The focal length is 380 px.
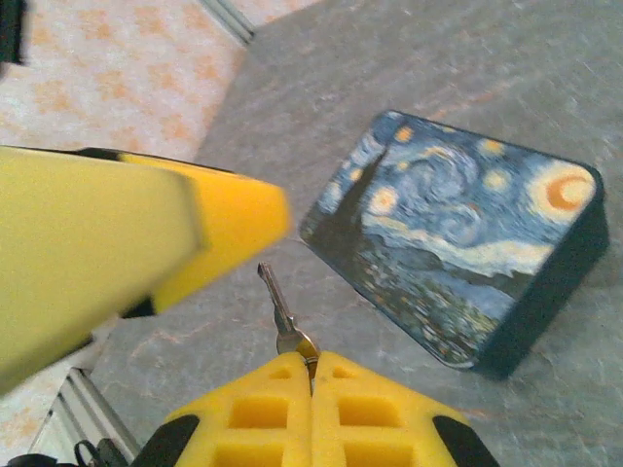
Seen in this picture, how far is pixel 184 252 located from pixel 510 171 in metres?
0.211

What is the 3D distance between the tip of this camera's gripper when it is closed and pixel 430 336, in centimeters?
13.7

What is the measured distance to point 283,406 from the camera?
2.84 inches

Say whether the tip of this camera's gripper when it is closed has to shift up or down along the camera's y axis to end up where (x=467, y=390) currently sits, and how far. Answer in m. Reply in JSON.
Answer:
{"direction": "down", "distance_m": 0.074}

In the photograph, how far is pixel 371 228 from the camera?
26.9 centimetres

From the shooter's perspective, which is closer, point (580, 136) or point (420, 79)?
point (580, 136)

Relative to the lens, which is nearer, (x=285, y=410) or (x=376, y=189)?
(x=285, y=410)

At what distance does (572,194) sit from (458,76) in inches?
8.83

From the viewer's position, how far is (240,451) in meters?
0.061

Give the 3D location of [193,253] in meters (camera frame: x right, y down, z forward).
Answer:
(-0.020, 0.004, 0.063)

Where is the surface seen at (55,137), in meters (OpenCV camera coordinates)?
(-0.414, -0.148, 0.600)

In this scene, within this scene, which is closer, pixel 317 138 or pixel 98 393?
pixel 317 138

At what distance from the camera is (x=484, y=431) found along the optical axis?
241 millimetres

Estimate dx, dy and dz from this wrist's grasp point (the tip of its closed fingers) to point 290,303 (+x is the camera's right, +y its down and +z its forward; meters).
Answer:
(-0.026, 0.040, 0.298)

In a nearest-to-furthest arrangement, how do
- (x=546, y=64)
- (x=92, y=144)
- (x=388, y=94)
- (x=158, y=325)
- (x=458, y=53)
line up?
(x=546, y=64) → (x=458, y=53) → (x=388, y=94) → (x=158, y=325) → (x=92, y=144)

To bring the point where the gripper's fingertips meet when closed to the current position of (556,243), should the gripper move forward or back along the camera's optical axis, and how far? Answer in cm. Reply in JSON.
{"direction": "forward", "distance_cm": 9.7}

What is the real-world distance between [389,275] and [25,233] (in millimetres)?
214

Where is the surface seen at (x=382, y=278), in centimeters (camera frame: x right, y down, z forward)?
(4.3, 3.1, 24.7)

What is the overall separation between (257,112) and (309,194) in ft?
0.777

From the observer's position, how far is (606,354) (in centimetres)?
21.8

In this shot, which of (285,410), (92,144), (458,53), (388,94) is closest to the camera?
(285,410)

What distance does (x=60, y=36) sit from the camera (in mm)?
590

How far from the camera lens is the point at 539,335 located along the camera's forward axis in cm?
24.2

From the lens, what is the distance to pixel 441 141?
0.260 meters

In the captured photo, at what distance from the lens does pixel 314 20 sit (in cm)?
61.3

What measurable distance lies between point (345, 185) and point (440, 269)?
11.1cm

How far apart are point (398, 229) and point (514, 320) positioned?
3.49 inches
